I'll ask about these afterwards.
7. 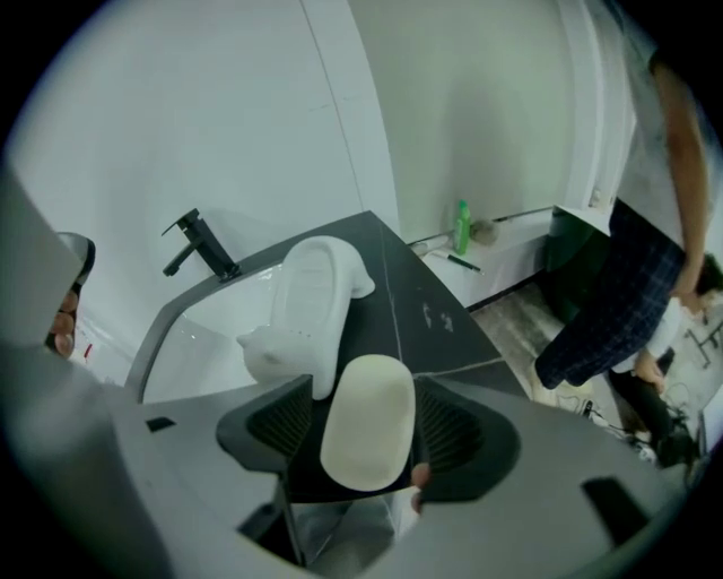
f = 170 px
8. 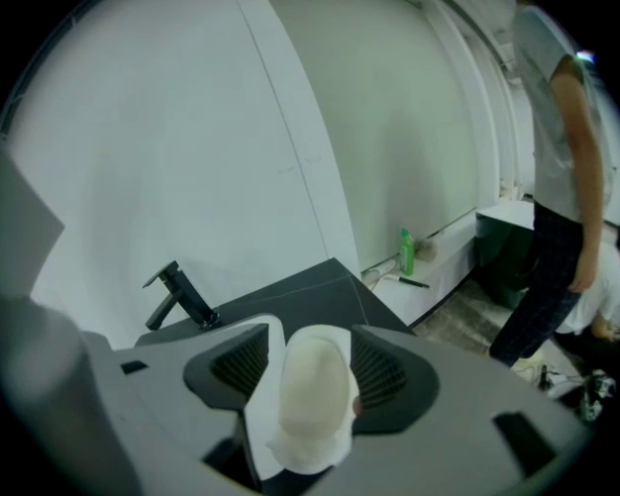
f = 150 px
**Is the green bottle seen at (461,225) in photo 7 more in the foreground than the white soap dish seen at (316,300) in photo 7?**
nope

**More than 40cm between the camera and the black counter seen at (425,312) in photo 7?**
nope

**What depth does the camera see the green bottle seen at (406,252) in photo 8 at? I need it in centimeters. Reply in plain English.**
Looks like 62.1cm.

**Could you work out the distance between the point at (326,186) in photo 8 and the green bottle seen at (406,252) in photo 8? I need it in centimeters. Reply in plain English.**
Approximately 51.5cm.

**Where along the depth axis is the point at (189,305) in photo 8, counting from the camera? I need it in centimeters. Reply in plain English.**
Close to 28.8cm.

